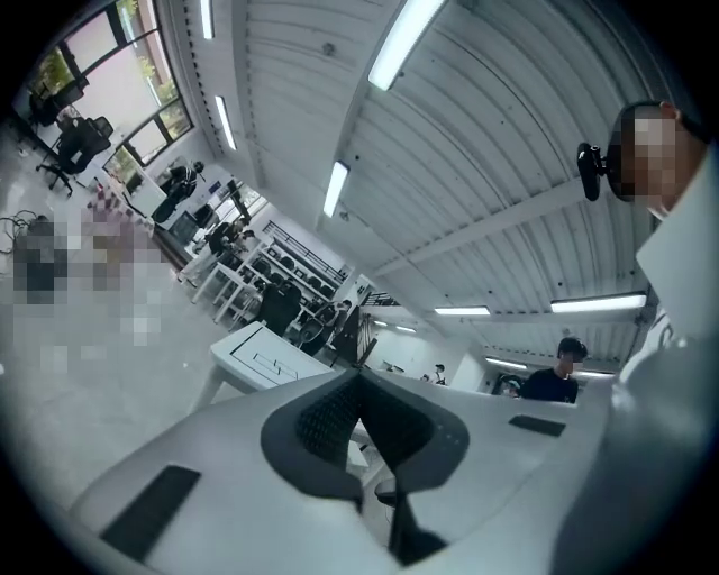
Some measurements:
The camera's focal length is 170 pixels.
Find the ceiling. Give the pixel, then the depth in meters.
Answer: x=472, y=147, 1.1 meters
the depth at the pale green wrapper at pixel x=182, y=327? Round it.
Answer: I can't tell, because I don't see any pale green wrapper.
